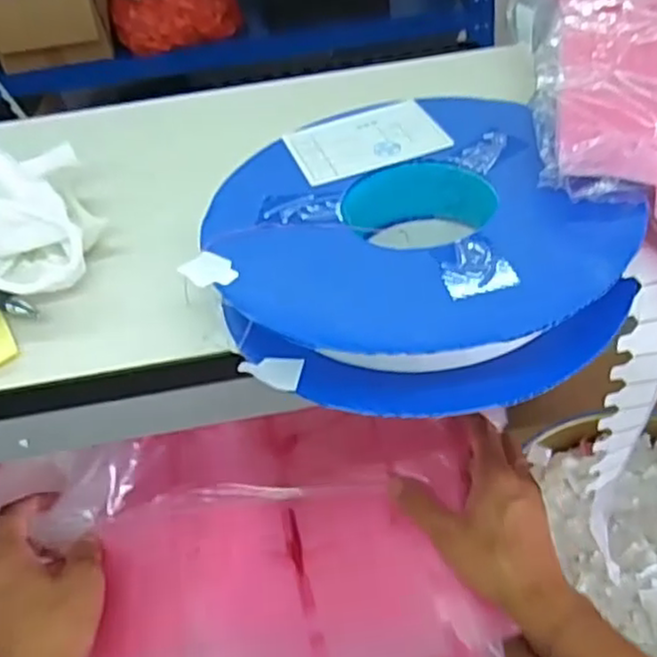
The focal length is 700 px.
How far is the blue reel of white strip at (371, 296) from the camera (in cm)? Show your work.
Opposite edges: (182, 266), (628, 266)
Actual size ≈ 22.0 cm
Apparent size = 628 - 182 = 446 px
Depth = focal length · actual size / apparent size = 700 · 22.0 / 446 = 34.5 cm
